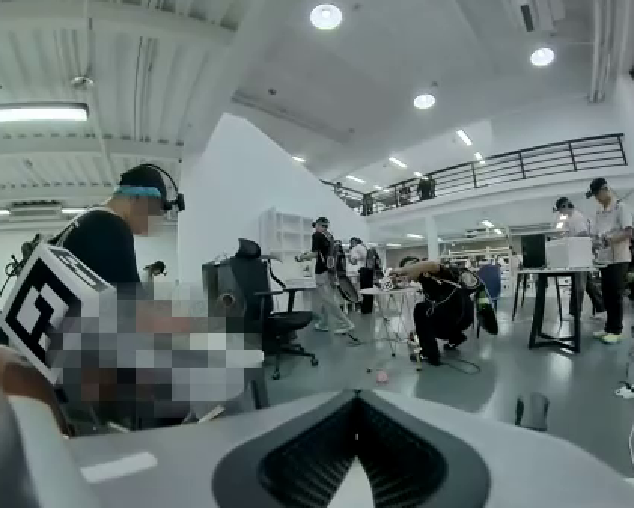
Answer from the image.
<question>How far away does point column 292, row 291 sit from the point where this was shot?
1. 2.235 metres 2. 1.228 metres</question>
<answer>1.</answer>
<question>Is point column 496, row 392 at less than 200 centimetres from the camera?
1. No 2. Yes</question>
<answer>2.</answer>
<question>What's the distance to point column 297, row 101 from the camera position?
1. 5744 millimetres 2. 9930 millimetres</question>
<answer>1.</answer>
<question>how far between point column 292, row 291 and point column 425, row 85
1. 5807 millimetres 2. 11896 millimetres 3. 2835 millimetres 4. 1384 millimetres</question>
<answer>1.</answer>
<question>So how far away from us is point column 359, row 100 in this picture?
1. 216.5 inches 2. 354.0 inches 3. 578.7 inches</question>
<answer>1.</answer>
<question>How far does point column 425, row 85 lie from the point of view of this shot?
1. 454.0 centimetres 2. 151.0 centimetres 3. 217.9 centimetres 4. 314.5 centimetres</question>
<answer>1.</answer>
